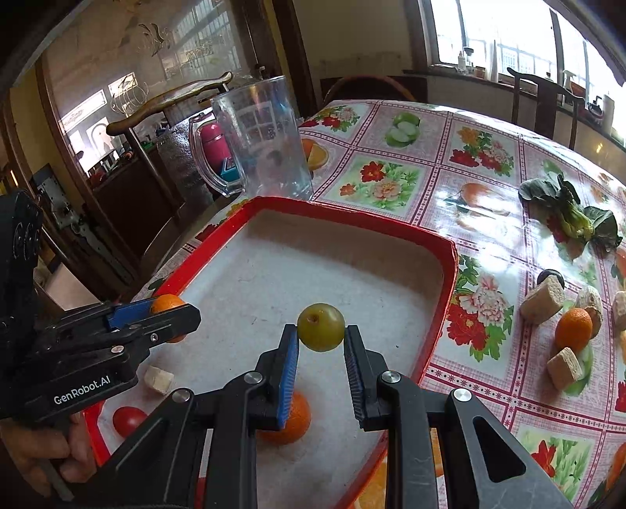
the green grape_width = 23 millimetres
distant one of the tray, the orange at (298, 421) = the tray
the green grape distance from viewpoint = 113 millimetres
